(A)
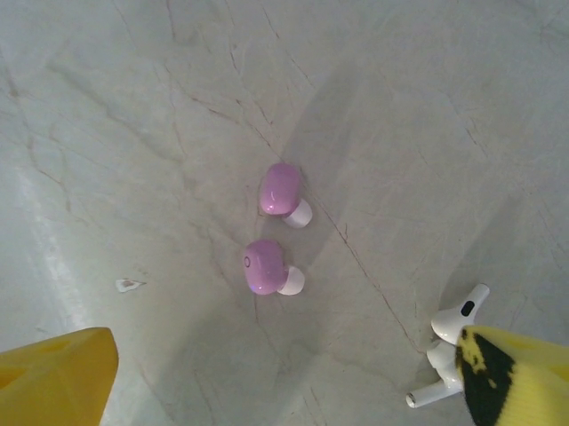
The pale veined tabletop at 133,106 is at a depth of 14.4 cm.
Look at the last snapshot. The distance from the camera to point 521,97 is 17.1 cm.
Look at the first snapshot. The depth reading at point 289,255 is 14.9 cm.
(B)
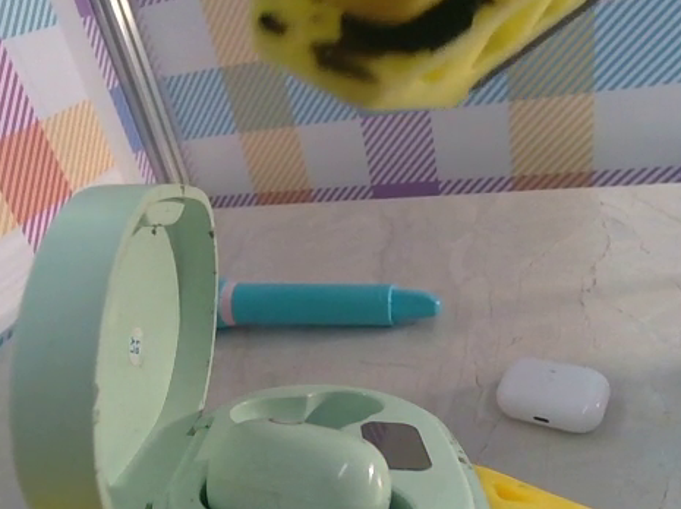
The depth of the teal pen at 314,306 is 45.1 cm.
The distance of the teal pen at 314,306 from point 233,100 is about 41.8 cm.
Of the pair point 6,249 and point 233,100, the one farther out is point 233,100.
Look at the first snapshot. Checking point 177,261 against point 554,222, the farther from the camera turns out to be point 554,222.
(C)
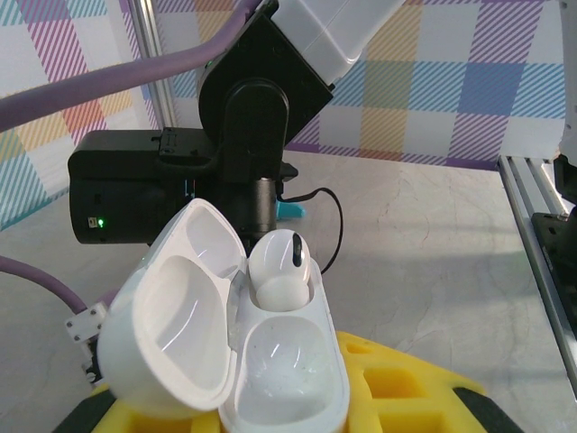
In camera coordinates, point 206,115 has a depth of 18.3 cm.
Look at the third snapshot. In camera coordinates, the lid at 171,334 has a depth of 5.9 cm.
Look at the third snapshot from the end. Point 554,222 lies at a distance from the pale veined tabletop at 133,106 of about 20.2 cm.
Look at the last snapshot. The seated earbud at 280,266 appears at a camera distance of 8.2 cm.
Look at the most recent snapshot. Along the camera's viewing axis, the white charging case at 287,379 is 6.5 cm out.
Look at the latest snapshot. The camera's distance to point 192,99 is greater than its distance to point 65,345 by 48.7 cm.
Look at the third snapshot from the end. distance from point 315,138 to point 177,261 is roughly 7.9 cm
